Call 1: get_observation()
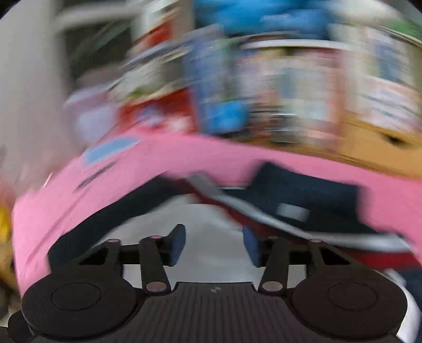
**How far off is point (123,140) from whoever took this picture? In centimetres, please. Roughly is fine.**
55 centimetres

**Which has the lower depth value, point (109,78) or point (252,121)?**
point (252,121)

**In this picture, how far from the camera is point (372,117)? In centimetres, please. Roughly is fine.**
26 centimetres

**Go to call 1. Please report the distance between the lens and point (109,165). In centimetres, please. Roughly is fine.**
43 centimetres

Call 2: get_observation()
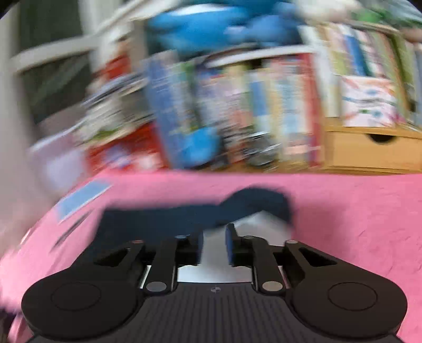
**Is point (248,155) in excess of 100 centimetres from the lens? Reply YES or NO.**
NO

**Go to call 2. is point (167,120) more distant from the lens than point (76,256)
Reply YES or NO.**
YES

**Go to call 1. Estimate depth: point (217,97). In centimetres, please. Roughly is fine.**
44 centimetres

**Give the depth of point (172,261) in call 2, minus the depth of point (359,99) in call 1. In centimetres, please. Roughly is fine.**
-20 centimetres

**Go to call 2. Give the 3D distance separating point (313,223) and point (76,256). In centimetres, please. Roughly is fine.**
39 centimetres

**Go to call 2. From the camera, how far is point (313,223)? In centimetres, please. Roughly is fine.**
24 centimetres

